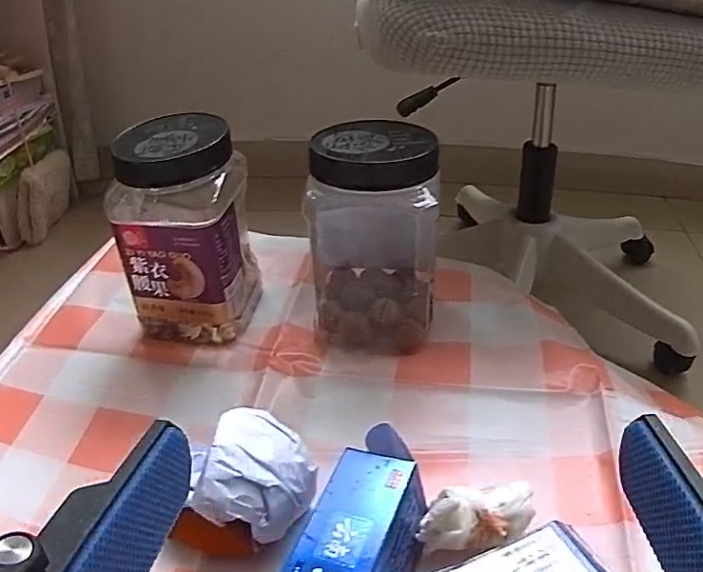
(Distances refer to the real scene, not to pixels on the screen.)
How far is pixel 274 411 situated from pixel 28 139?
1066 millimetres

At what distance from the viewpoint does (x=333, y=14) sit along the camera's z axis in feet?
3.82

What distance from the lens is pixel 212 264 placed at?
428mm

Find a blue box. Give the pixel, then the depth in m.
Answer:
(349, 564), 0.250 m

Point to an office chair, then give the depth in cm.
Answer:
[552, 22], 42.8 cm

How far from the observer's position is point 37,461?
0.37 metres

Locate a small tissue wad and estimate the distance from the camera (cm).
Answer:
(476, 512), 29.6 cm

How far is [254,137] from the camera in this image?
134.6cm

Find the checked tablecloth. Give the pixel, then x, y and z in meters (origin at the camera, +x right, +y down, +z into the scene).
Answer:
(495, 393), at (0.103, 0.078, 0.411)

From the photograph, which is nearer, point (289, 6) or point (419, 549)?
point (419, 549)

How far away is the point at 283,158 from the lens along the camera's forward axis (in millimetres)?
1359

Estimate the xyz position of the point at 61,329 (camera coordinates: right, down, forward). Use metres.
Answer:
(-0.270, 0.041, 0.497)

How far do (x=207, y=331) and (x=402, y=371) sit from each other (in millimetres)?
163

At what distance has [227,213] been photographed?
1.410 feet

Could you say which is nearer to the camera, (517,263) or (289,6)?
(517,263)

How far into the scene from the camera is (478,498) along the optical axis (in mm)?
304

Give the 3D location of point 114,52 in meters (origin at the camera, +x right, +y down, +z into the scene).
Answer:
(-0.582, -0.552, 1.255)

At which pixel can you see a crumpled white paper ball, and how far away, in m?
(254,483), 0.289 m

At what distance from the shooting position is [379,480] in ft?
0.96

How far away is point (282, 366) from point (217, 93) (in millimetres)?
1026

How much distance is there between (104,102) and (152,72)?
0.16 metres

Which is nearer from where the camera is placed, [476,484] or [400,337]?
[476,484]
